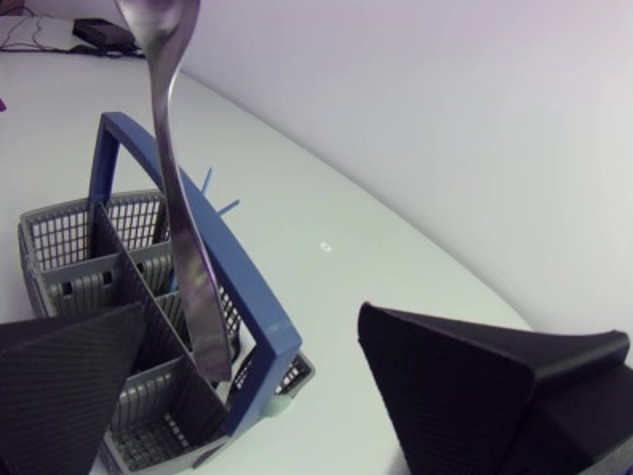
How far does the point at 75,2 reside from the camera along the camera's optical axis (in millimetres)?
1038

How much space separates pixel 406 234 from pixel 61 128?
2.279ft

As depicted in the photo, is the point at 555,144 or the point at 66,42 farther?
the point at 66,42

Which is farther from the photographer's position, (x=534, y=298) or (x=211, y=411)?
(x=534, y=298)

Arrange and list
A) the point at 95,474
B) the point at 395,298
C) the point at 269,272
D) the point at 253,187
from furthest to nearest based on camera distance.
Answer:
the point at 253,187, the point at 395,298, the point at 269,272, the point at 95,474

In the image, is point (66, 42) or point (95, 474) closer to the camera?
point (95, 474)

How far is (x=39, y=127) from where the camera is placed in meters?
0.474

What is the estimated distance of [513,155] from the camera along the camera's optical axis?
0.636 meters

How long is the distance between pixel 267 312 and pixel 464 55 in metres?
0.673

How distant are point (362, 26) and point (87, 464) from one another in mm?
803

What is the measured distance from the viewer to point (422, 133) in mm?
709

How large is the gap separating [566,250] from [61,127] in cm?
101.5

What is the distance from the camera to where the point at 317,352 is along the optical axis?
0.415m

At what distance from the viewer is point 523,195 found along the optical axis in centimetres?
65.3

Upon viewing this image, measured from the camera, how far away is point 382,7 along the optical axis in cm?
63.5

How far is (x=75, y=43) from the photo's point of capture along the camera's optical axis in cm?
81.8

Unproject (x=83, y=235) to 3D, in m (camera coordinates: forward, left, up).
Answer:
(0.276, 0.205, -0.001)

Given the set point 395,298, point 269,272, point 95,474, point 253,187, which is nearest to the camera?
point 95,474

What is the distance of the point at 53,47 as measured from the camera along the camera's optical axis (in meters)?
0.743

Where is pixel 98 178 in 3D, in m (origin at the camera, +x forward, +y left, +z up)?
(0.252, 0.174, 0.047)

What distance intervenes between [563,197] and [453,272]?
28.4 centimetres

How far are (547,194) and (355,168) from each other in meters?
0.431

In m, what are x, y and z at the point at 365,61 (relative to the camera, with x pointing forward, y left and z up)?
(0.703, -0.114, 0.367)
